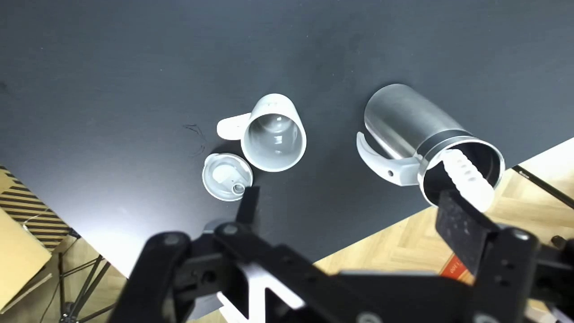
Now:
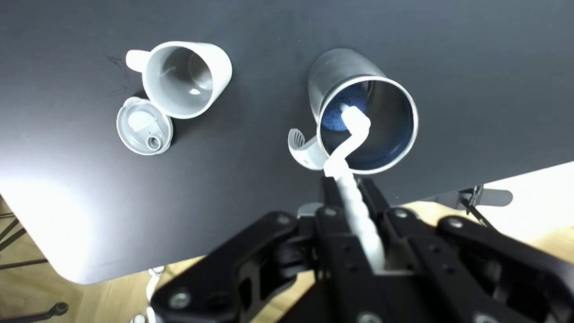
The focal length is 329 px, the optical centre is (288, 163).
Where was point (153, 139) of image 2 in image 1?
[236, 185]
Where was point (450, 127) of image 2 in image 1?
[500, 114]
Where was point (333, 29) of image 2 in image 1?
[381, 55]
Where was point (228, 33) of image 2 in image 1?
[286, 80]
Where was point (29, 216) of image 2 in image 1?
hidden
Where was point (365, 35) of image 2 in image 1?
[410, 53]
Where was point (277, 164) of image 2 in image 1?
[347, 181]
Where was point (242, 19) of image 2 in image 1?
[297, 65]
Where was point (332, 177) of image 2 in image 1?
moved
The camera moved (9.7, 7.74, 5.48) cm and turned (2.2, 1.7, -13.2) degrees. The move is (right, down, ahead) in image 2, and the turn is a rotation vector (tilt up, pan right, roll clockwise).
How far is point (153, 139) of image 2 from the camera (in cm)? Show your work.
Same point in image 1: (236, 185)
Lens distortion: small
With the camera's turn undone = (236, 185) rotated by (-2.2, -1.7, 13.2) degrees = (221, 184)
Disparity in x = 221 - 153 = 68 px
Pixels from centre = 221 - 288 = -67 px
Depth = (focal length * move right - pixels from centre * move ahead) / disparity = (329 * 9.7 - (-67) * 5.48) / 68 = (3191.3 - (-367.16)) / 68 = 3558.46 / 68 = 52.3 cm
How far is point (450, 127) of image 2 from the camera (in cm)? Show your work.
Same point in image 1: (500, 114)
Lens distortion: small
With the camera's turn undone = (500, 114) rotated by (-2.2, -1.7, 13.2) degrees = (490, 175)
Disparity in y = 175 - 127 = 48 px
Pixels from centre = 175 - 163 = 12 px
Depth = (focal length * move down - pixels from centre * move ahead) / disparity = (329 * 7.74 - 12 * 5.48) / 48 = (2546.46 - 65.76) / 48 = 2480.7 / 48 = 51.7 cm
